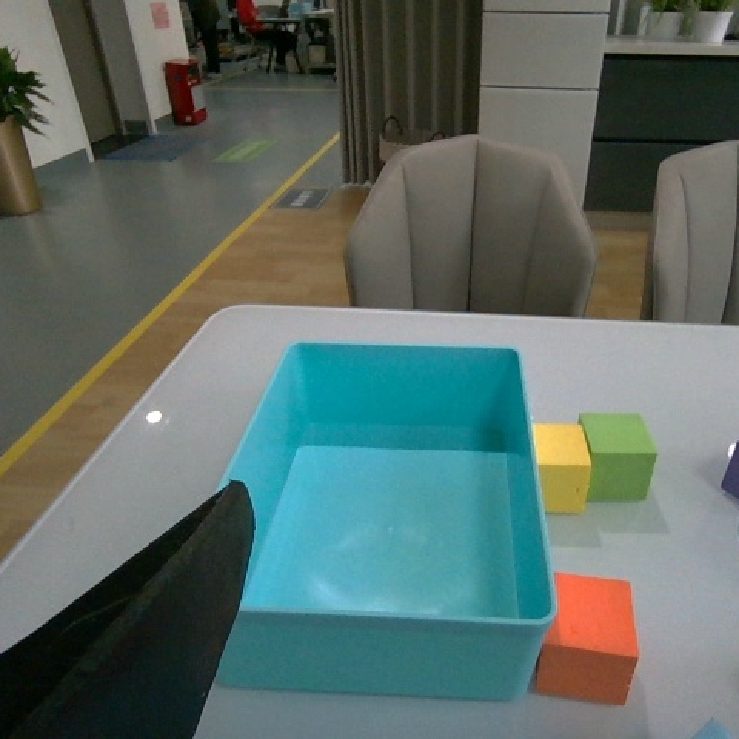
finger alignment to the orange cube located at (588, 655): right: 9.1cm, down: 28.9cm
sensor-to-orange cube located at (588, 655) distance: 40.1cm
